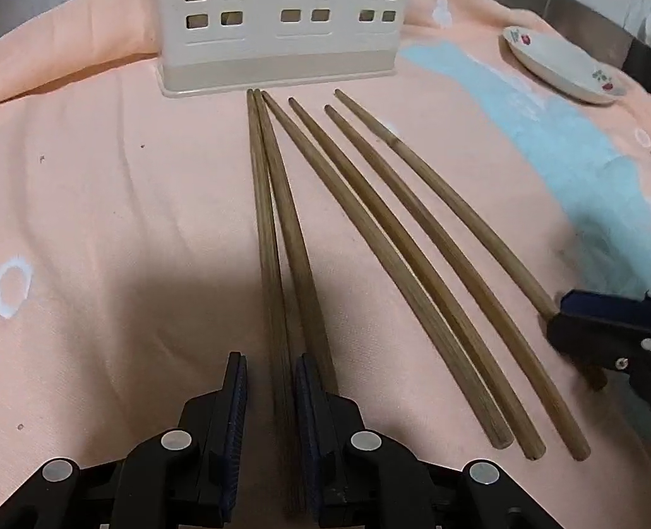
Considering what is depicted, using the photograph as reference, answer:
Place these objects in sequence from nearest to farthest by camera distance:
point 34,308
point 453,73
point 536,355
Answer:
1. point 34,308
2. point 536,355
3. point 453,73

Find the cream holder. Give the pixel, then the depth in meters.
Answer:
(274, 5), 0.208 meters

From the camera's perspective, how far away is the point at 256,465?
0.105 m

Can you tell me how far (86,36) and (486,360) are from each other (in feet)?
1.084

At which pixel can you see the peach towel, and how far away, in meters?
(79, 239), 0.144 meters

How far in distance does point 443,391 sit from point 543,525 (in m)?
0.077

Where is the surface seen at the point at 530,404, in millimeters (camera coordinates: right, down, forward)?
(83, 54, 131)

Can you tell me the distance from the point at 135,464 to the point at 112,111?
0.742 ft

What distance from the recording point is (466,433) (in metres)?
0.121

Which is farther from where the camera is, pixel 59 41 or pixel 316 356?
pixel 59 41

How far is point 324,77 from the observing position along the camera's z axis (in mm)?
266

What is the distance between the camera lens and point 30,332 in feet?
0.372

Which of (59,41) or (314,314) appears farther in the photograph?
(59,41)

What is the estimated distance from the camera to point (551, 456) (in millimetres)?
118

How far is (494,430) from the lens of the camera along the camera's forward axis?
12.1 centimetres

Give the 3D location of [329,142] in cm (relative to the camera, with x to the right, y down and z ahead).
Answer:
(0.3, -6.8, 21.1)

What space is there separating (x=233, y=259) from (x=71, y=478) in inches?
4.18

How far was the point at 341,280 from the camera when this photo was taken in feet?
0.503

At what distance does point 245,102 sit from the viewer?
23.1 cm
